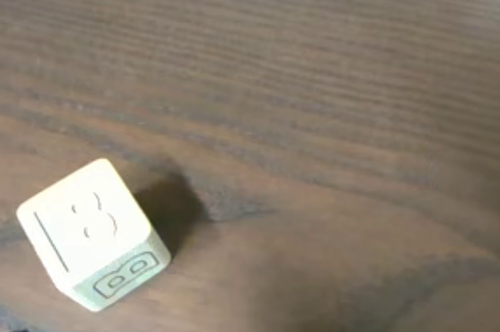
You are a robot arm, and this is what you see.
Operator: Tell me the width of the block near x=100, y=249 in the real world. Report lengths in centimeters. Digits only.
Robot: 2.9
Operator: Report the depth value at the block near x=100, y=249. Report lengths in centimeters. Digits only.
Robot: 15.8
